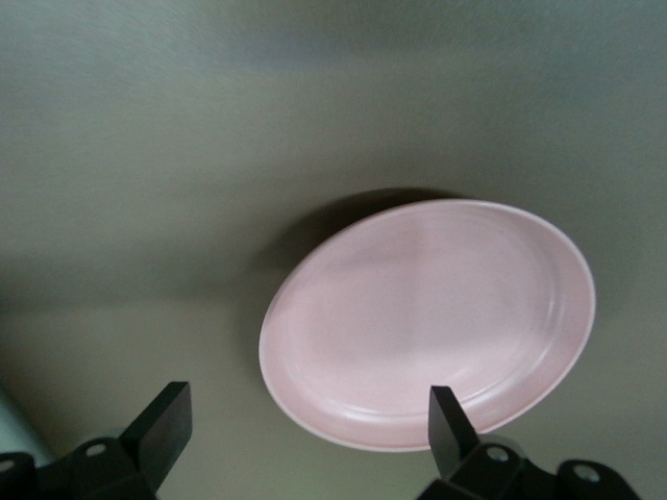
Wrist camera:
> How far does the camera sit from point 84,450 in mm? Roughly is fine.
105
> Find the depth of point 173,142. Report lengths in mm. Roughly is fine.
186
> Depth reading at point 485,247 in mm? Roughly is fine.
227
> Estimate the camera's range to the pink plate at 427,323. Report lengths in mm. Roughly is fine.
253
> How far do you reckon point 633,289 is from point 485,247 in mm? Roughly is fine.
117
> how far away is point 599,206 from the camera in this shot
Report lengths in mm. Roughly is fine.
225
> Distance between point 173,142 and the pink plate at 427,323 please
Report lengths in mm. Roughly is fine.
176
